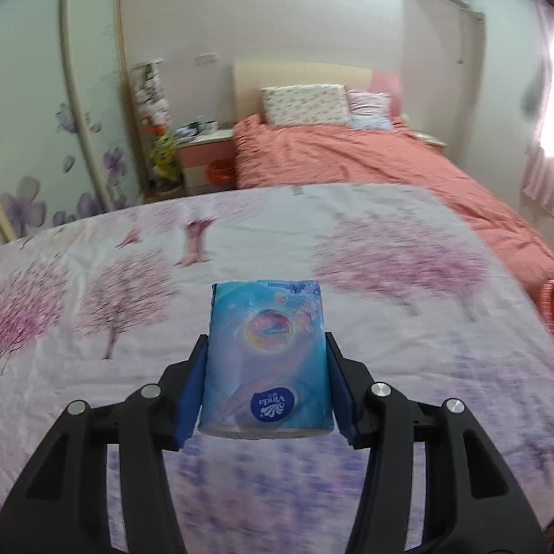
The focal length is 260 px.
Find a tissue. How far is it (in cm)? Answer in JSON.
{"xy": [267, 385], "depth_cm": 9.4}
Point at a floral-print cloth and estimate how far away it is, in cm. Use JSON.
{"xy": [85, 308], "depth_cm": 23.4}
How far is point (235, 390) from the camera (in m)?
0.09
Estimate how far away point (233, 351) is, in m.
0.10
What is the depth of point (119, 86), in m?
1.28
